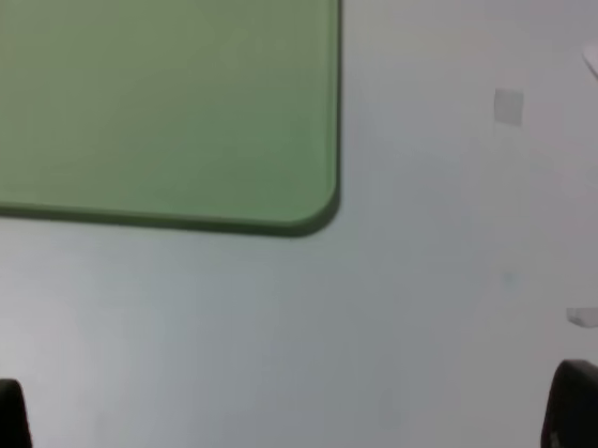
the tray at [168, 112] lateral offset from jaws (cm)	left: 6
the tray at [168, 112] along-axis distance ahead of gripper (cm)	32
